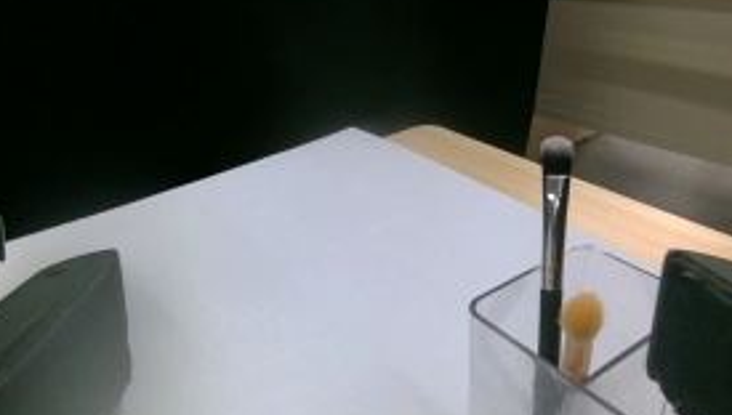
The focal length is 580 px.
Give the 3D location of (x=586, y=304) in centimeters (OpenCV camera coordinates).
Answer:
(5.0, 2.2, 13.4)

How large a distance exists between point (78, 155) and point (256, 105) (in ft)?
1.271

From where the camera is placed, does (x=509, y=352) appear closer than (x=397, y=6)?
Yes

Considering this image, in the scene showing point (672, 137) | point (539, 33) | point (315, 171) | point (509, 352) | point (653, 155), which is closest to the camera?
point (509, 352)

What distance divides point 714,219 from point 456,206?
1420 millimetres

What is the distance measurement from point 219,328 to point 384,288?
106 mm

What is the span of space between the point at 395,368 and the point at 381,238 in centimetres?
13.3

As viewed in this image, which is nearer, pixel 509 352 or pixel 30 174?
pixel 509 352

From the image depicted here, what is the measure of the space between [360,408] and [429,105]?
1278 mm

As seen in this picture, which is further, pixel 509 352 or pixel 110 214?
pixel 110 214

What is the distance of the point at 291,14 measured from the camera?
126.3cm

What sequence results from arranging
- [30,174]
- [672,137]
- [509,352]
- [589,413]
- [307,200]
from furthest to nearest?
[672,137], [30,174], [307,200], [509,352], [589,413]

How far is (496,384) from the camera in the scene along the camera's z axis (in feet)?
0.631

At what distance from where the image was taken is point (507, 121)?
1.404 meters

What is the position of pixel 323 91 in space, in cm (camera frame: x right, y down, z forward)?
(-10.2, -27.3, 138.0)

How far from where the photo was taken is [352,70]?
1405mm

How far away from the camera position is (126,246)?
442mm

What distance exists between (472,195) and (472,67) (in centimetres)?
100.5

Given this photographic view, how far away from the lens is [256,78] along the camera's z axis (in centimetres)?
126.8

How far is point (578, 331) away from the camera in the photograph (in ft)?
0.442

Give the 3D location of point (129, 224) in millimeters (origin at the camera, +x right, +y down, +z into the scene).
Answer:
(-199, 14, 475)

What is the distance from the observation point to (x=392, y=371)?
0.307 meters

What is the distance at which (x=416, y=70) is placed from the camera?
1500 millimetres
